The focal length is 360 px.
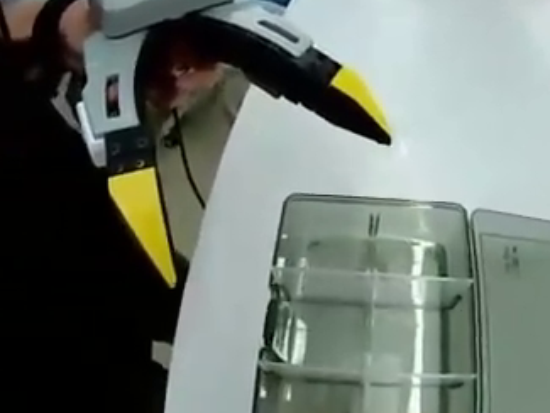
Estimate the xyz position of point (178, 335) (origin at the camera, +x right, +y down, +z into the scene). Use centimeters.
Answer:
(-7.3, 8.9, 24.1)

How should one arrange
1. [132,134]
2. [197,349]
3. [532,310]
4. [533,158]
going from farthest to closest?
[533,158], [197,349], [532,310], [132,134]

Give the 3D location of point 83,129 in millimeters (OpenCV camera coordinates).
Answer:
(-86, -36, 140)

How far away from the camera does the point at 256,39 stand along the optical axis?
18.3 centimetres

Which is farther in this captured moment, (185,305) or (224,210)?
(224,210)

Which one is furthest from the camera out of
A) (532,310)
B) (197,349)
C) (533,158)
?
(533,158)

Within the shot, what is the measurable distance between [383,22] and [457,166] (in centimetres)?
27.2

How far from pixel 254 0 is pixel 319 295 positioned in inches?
7.57

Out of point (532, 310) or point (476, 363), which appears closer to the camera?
point (476, 363)

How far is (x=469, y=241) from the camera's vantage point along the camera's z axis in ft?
0.646

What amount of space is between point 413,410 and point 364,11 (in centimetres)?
50.4

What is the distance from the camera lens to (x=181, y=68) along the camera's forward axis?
0.675ft

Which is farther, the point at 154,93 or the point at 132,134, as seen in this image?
the point at 154,93

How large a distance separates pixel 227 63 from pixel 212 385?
205mm

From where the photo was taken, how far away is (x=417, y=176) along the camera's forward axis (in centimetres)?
27.7

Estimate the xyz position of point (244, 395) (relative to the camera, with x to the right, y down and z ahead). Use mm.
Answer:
(-24, 119, 208)

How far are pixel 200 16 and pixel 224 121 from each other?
144.5cm

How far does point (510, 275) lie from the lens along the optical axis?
0.629ft

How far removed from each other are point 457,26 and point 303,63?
14.82 inches

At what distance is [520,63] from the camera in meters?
0.354

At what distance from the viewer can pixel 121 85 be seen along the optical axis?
0.147 m

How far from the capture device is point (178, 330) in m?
0.243

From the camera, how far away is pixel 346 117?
19.3 centimetres
